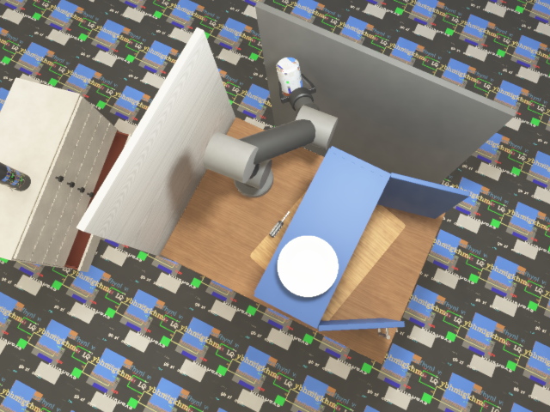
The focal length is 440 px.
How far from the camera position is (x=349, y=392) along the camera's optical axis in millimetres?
2105

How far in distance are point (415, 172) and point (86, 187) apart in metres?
1.59

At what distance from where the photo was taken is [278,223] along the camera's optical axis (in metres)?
1.52

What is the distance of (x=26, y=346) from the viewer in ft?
7.42

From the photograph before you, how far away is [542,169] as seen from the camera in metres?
2.28

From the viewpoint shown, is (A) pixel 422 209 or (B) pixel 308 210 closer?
(B) pixel 308 210

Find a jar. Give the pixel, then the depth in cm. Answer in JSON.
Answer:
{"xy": [289, 75], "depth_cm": 146.8}

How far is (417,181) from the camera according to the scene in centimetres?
120.1

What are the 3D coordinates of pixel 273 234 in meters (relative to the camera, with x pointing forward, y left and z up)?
(1.509, 0.002, -0.098)

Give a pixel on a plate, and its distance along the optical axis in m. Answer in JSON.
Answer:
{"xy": [308, 266], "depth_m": 1.167}

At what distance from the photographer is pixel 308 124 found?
131.5 cm

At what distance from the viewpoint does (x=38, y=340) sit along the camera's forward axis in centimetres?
226.3

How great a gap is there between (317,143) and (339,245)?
1.138 ft

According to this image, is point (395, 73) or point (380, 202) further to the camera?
point (380, 202)

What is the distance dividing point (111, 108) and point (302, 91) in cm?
148.6

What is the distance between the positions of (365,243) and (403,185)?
318 mm

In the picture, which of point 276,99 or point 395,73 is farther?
point 276,99

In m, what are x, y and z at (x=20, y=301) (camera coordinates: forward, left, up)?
(2.311, 1.275, -0.482)

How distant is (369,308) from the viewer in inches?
57.29
